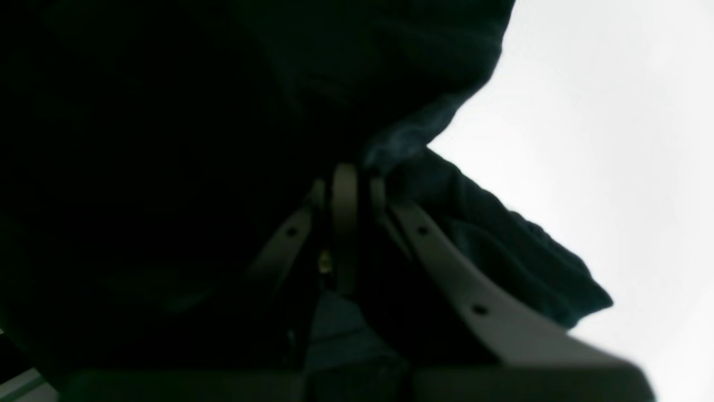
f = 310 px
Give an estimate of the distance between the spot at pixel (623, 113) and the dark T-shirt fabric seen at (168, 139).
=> Around 262 millimetres.
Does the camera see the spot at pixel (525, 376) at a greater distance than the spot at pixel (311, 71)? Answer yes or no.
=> No
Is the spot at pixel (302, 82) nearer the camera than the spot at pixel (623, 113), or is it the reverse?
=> That's the spot at pixel (302, 82).
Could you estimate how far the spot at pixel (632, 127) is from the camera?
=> 192 millimetres.
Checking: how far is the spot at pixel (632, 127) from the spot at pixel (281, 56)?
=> 216 millimetres or so.
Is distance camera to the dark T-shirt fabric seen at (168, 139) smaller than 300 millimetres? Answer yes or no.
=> Yes
